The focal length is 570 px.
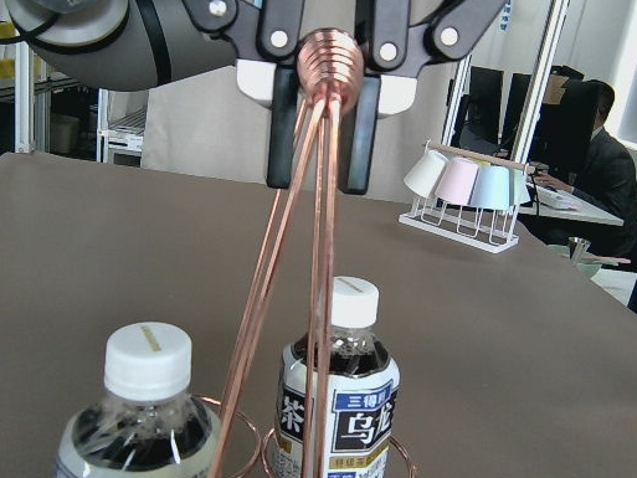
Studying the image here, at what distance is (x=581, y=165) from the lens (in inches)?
79.93

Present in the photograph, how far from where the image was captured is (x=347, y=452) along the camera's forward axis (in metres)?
0.289

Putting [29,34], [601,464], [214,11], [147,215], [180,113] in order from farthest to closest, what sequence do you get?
[180,113], [147,215], [601,464], [29,34], [214,11]

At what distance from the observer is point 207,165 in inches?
78.08

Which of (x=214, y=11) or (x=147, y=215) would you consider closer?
(x=214, y=11)

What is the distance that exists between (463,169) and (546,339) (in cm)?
45.1

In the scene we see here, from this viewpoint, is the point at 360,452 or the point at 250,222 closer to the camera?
the point at 360,452

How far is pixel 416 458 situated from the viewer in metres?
0.510

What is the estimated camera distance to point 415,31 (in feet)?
0.546

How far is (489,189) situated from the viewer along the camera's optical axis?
112.6cm

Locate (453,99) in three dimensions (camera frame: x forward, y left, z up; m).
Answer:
(1.932, -0.456, 0.469)

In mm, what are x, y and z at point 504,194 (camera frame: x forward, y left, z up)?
(1126, -365, 88)

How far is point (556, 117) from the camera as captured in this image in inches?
83.67

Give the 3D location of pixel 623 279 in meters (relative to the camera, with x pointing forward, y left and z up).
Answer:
(1.406, -0.745, -0.100)

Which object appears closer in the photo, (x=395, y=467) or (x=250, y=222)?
(x=395, y=467)

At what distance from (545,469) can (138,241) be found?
2.167ft

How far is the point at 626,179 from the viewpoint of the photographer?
254.5cm

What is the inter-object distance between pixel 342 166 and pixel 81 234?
823mm

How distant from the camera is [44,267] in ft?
2.507

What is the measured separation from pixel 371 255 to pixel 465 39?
85.8cm

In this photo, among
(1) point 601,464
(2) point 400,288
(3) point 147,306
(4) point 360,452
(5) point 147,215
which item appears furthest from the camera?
(5) point 147,215

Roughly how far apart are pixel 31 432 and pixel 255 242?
22.06 inches

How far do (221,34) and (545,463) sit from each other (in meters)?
0.514
